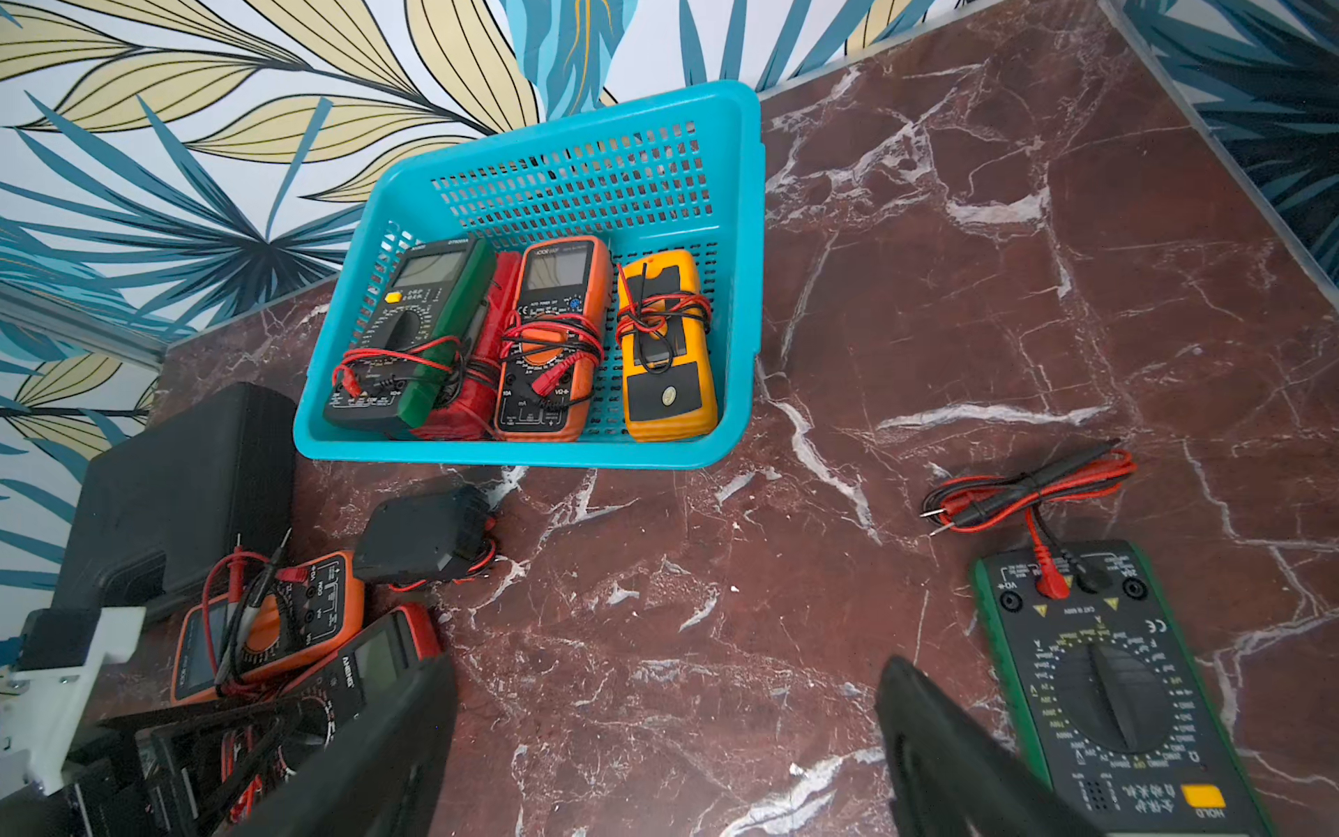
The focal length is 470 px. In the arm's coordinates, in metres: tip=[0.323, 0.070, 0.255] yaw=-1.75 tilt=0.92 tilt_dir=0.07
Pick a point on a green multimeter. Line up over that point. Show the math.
Green multimeter: at (425, 309)
Going straight down, the gripper lands at: (775, 650)
Offset right in the picture ≈ -0.240 m
Offset up in the picture ≈ 0.227 m
Picture right, in the arm's axes = (cos(yaw), sin(yaw)) = (cos(-1.75), sin(-1.75)) = (-0.178, -0.984)
Picture up, in the arm's axes = (-sin(yaw), cos(yaw)) = (0.984, -0.178)
Move = offset right * picture right + offset up * picture up = -0.240 * (-0.178, -0.984) + 0.227 * (0.984, -0.178) = (0.266, 0.196) m
Goal = tip + move = (0.323, 0.070) + (0.266, 0.196) = (0.589, 0.266) m
Length of the move = sqrt(0.266^2 + 0.196^2) = 0.330 m
Lined up before the move (within 0.02 m)? 0.330 >= 0.02, so no
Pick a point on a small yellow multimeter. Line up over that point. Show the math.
Small yellow multimeter: at (662, 303)
Going straight down, the gripper lands at: (775, 650)
Offset right in the picture ≈ -0.060 m
Offset up in the picture ≈ 0.228 m
Picture right, in the arm's axes = (cos(yaw), sin(yaw)) = (cos(-1.75), sin(-1.75)) = (-0.178, -0.984)
Picture up, in the arm's axes = (-sin(yaw), cos(yaw)) = (0.984, -0.178)
Move = offset right * picture right + offset up * picture up = -0.060 * (-0.178, -0.984) + 0.228 * (0.984, -0.178) = (0.235, 0.018) m
Goal = tip + move = (0.323, 0.070) + (0.235, 0.018) = (0.558, 0.088) m
Length of the move = sqrt(0.235^2 + 0.018^2) = 0.236 m
Lined up before the move (within 0.02 m)? 0.236 >= 0.02, so no
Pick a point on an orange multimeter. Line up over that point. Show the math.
Orange multimeter: at (560, 300)
Going straight down, the gripper lands at: (775, 650)
Offset right in the picture ≈ -0.149 m
Offset up in the picture ≈ 0.247 m
Picture right, in the arm's axes = (cos(yaw), sin(yaw)) = (cos(-1.75), sin(-1.75)) = (-0.178, -0.984)
Picture up, in the arm's axes = (-sin(yaw), cos(yaw)) = (0.984, -0.178)
Move = offset right * picture right + offset up * picture up = -0.149 * (-0.178, -0.984) + 0.247 * (0.984, -0.178) = (0.270, 0.103) m
Goal = tip + move = (0.323, 0.070) + (0.270, 0.103) = (0.593, 0.173) m
Length of the move = sqrt(0.270^2 + 0.103^2) = 0.289 m
Lined up before the move (within 0.02 m)? 0.289 >= 0.02, so no
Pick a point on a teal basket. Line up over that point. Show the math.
Teal basket: at (644, 172)
Going straight down, the gripper lands at: (775, 650)
Offset right in the picture ≈ -0.069 m
Offset up in the picture ≈ 0.338 m
Picture right, in the arm's axes = (cos(yaw), sin(yaw)) = (cos(-1.75), sin(-1.75)) = (-0.178, -0.984)
Picture up, in the arm's axes = (-sin(yaw), cos(yaw)) = (0.984, -0.178)
Move = offset right * picture right + offset up * picture up = -0.069 * (-0.178, -0.984) + 0.338 * (0.984, -0.178) = (0.345, 0.008) m
Goal = tip + move = (0.323, 0.070) + (0.345, 0.008) = (0.668, 0.078) m
Length of the move = sqrt(0.345^2 + 0.008^2) = 0.345 m
Lined up before the move (within 0.02 m)? 0.345 >= 0.02, so no
